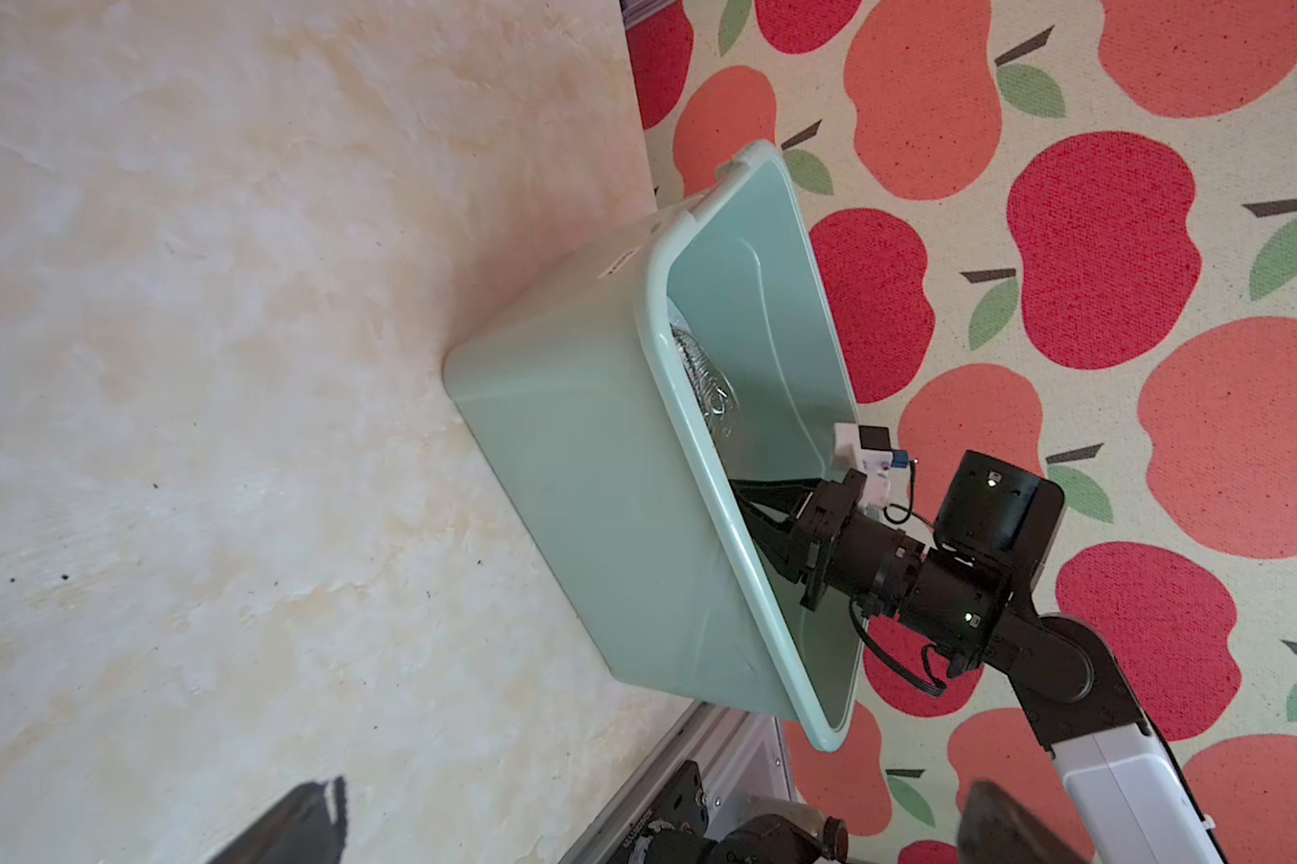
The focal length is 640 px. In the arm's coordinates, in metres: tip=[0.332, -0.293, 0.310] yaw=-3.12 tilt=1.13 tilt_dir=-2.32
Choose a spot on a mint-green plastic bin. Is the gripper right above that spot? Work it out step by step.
Mint-green plastic bin: at (568, 387)
Going straight down, the gripper lands at: (34, 686)
Offset right in the image ≈ 0.174 m
Offset up in the image ≈ 0.141 m
Image right, in the arm's axes = (cos(yaw), sin(yaw)) = (cos(-3.12), sin(-3.12)) = (-1.000, -0.022)
Image up, in the arm's axes = (-sin(yaw), cos(yaw)) = (0.022, -1.000)
Move = offset right × image right + offset up × image up = 0.174 × (-1.000, -0.022) + 0.141 × (0.022, -1.000) = (-0.171, -0.145) m
Target = tip + move = (0.332, -0.293) + (-0.171, -0.145) = (0.161, -0.438) m
Distance to move = √((-0.171)² + (-0.145)²) = 0.224 m
Lined up (within 0.02 m)? 0.224 ≥ 0.02, so no
